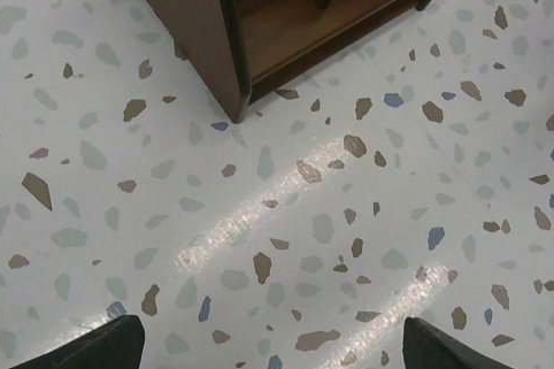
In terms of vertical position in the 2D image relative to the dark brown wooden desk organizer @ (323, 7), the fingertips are further down.
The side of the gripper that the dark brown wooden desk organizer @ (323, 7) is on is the right.
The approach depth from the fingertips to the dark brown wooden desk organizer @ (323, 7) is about 22.1 cm.
